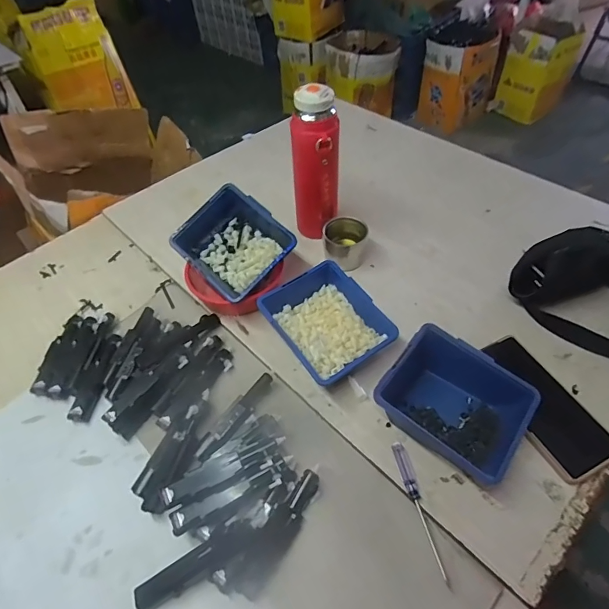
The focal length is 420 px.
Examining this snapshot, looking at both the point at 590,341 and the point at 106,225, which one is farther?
the point at 106,225

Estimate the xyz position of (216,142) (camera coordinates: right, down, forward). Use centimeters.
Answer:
(-47.5, -87.5, 224.9)

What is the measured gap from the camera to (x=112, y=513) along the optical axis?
434 millimetres

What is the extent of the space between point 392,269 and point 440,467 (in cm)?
28.6

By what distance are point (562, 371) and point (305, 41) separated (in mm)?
1782

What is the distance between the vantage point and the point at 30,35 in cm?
131.5

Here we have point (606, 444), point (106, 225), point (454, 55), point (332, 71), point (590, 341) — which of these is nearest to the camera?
point (606, 444)

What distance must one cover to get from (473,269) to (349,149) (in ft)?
1.166

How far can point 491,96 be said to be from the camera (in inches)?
71.26

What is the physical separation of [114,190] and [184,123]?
128.6 cm

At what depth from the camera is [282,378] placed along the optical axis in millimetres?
511

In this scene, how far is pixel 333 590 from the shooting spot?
1.188 ft

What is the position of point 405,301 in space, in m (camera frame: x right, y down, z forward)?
(0.141, -0.004, 0.579)

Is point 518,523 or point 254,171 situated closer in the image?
point 518,523

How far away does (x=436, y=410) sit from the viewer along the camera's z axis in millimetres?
472

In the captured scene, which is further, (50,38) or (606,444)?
(50,38)

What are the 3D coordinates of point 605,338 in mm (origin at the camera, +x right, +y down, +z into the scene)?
(366, 41, 505)

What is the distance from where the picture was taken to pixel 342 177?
0.758 m

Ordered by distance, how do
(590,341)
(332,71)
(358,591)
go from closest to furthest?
(358,591)
(590,341)
(332,71)

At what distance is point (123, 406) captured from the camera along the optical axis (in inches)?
18.70

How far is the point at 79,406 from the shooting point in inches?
19.47

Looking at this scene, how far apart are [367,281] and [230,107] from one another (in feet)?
6.565

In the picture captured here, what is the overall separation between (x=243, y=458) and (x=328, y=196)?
0.361 metres
